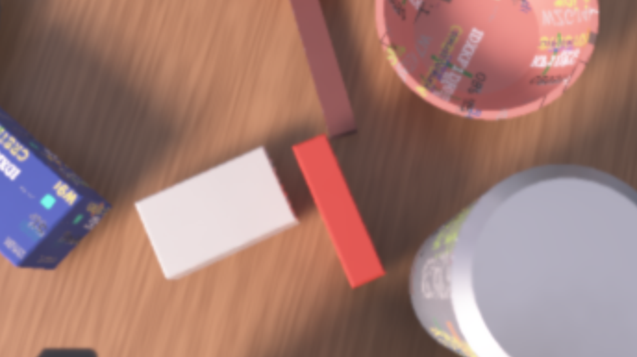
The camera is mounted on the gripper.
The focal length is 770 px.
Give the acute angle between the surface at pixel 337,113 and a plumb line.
89°
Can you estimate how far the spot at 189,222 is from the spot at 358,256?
2.7 in
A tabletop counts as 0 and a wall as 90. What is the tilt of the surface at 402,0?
60°
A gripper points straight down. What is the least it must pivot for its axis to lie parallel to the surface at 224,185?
90°
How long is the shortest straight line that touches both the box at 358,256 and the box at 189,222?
0.4 in
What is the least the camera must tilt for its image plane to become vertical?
81°
